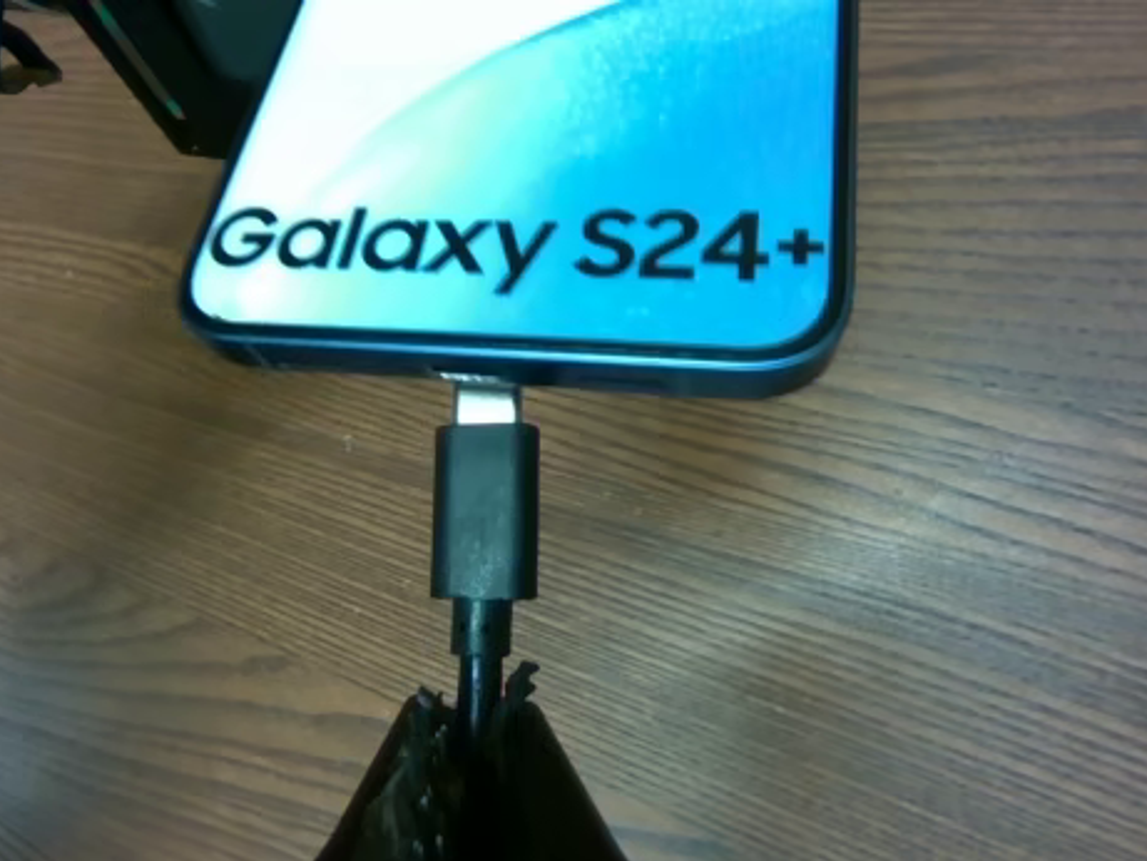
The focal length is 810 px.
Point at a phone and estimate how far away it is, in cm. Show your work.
Pixel: (536, 202)
Edges: (217, 197), (852, 197)
Size in the image = 852 − 217 = 635 px
True size ≈ 7.3 cm
Depth = focal length × true size ÷ size in the image = 810 × 7.3 ÷ 635 = 9.3 cm
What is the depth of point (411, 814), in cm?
6.4
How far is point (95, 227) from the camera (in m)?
0.434
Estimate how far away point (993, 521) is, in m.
0.250
